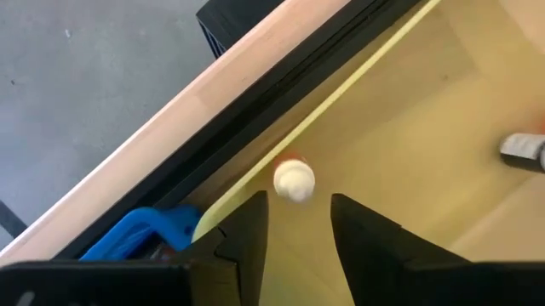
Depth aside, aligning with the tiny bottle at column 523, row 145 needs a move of 12 centimeters to the right and 1 centimeter up.
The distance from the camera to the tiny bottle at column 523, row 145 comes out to 14 centimeters.
